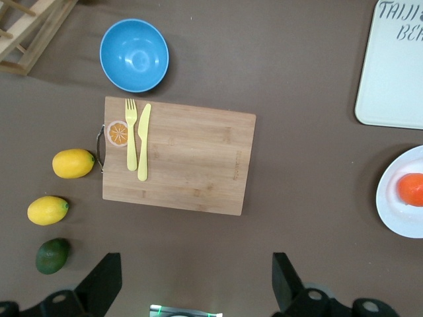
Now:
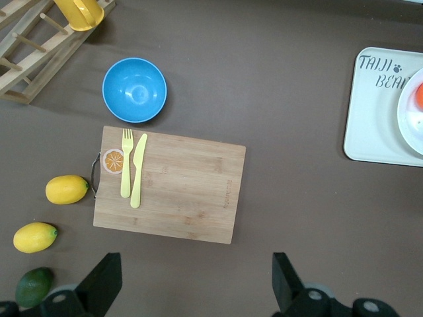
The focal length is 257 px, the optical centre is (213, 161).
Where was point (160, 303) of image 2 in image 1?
[172, 271]
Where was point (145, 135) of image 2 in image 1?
[148, 105]
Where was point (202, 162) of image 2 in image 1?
[210, 133]
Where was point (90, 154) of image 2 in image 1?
[93, 126]
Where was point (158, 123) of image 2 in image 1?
[161, 92]
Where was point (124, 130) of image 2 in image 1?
[126, 100]
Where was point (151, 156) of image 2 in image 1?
[156, 128]
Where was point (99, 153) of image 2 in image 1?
[103, 125]
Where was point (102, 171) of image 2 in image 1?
[107, 144]
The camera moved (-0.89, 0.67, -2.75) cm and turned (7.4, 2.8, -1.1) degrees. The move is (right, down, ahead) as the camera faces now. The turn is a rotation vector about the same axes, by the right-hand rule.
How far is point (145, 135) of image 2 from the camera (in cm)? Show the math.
In image 1: (148, 105)
Lens distortion: small
With the camera's turn undone = (148, 105) rotated by (-7.4, -2.8, 1.1) degrees = (137, 137)
Parallax in x = 137 - 145 = -8 px, too small to triangulate
Depth: about 58.0 cm
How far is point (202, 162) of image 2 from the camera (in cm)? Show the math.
In image 1: (210, 133)
Lens distortion: small
With the camera's turn undone = (210, 133) rotated by (-7.4, -2.8, 1.1) degrees = (198, 166)
Parallax in x = 198 - 202 = -4 px, too small to triangulate
Depth: about 59.2 cm
